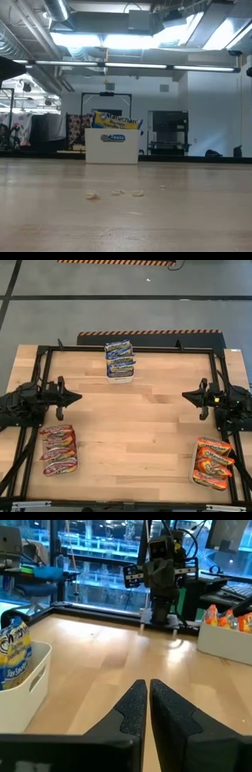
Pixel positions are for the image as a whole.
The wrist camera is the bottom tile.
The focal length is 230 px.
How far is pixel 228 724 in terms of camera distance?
35.8cm

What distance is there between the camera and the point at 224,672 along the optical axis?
525 mm

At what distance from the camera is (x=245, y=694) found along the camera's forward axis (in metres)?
0.446

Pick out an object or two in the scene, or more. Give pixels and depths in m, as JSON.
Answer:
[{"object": "pale bin", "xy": [235, 646], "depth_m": 0.579}]

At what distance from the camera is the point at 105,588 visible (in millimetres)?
3322

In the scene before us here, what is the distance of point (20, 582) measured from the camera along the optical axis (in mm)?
2896

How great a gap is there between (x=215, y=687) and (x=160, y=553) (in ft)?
1.139

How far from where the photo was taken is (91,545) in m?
3.309

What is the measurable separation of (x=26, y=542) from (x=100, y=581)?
1.094 metres

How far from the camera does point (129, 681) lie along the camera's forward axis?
439 millimetres

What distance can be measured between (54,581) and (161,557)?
166.0cm

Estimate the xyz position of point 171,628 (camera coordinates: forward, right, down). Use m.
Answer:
(0.716, 0.144, -0.054)

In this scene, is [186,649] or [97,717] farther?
[186,649]

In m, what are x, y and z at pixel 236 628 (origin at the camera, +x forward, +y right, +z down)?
(0.598, 0.291, -0.047)

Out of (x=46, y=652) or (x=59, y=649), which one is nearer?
(x=46, y=652)

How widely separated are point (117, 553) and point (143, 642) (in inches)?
119.47

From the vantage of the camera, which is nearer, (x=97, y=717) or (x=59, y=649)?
(x=97, y=717)

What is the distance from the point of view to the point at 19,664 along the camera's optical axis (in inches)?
12.11
